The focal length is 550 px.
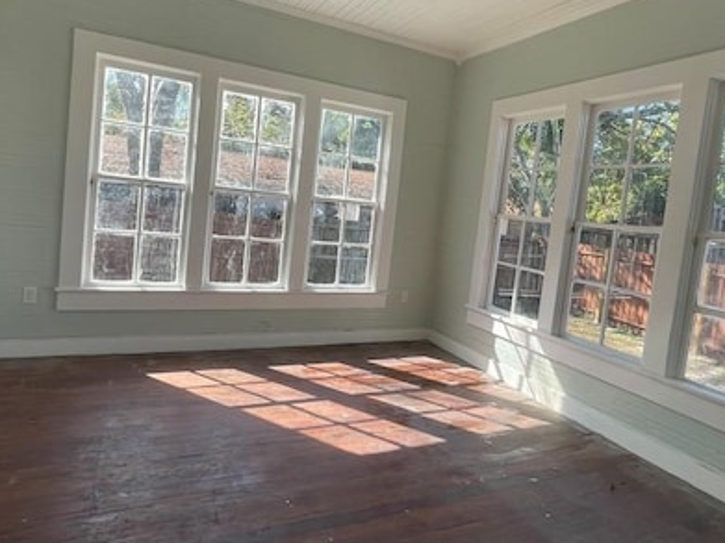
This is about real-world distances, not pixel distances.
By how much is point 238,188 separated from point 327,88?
111 centimetres

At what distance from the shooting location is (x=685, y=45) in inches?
116

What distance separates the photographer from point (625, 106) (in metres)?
3.39

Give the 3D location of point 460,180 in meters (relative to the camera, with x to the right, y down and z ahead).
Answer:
(0.89, -0.82, 4.91)

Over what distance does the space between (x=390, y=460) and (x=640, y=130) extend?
95.9 inches

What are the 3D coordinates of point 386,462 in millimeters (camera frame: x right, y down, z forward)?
(125, 954, 2818)

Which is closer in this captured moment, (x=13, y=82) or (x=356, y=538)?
(x=356, y=538)

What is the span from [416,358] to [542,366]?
1160 mm

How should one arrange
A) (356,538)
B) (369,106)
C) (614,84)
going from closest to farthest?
(356,538)
(614,84)
(369,106)

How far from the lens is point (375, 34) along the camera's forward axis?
15.1 feet

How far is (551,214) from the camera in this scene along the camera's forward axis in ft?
12.7

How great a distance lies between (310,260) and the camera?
476cm

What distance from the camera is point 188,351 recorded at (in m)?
4.37

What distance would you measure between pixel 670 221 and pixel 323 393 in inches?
92.6

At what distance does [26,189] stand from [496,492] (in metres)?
3.47

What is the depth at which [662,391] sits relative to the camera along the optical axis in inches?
119

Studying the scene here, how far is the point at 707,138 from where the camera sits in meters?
2.84

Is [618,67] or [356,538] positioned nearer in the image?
[356,538]

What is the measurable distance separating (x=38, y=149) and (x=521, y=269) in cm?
354

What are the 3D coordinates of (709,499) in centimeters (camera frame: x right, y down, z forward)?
(172, 112, 274)

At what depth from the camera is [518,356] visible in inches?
162

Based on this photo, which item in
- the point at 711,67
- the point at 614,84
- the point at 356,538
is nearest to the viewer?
the point at 356,538
